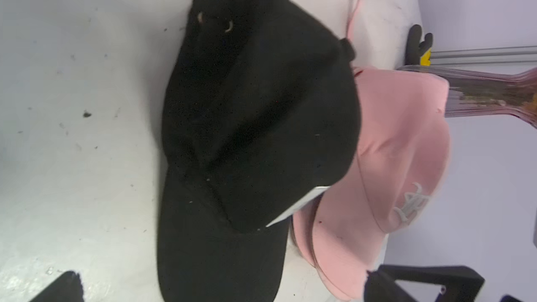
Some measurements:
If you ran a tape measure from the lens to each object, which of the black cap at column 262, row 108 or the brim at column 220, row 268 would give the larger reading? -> The brim
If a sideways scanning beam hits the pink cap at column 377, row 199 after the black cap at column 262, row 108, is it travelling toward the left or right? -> Right
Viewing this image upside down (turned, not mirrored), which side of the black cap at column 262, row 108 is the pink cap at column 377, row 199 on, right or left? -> Left
